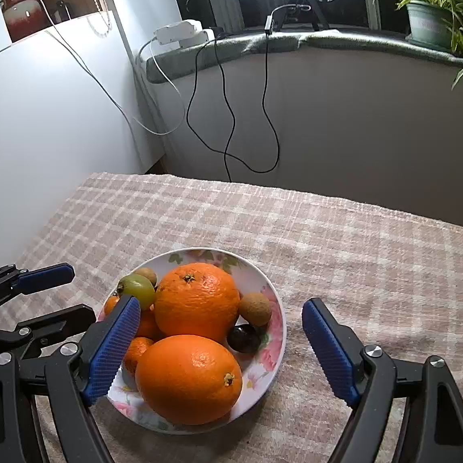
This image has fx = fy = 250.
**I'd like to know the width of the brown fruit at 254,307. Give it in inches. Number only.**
1.1

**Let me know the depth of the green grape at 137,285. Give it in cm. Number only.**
20.0

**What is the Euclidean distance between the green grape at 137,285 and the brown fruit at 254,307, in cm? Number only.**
9.8

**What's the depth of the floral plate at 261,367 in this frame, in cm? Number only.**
16.6

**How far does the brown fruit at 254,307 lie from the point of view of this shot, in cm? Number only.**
18.6

